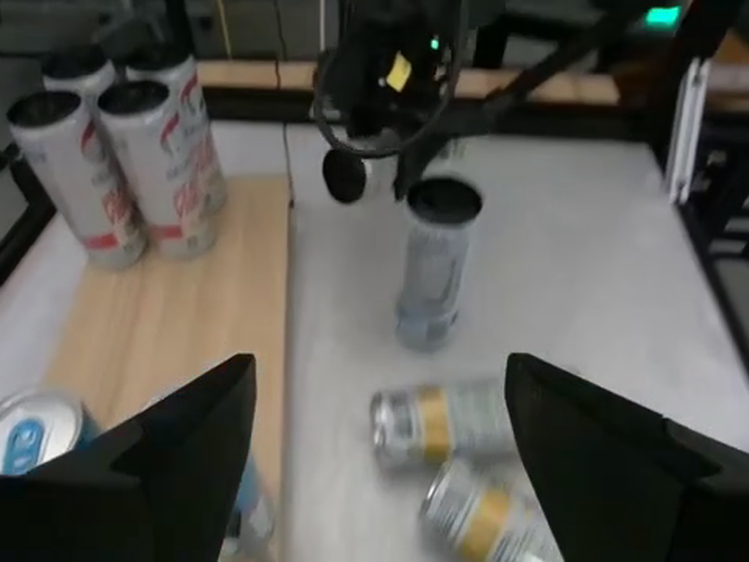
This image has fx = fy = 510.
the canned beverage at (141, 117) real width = 5 cm
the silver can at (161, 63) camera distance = 41 cm
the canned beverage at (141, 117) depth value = 36 cm
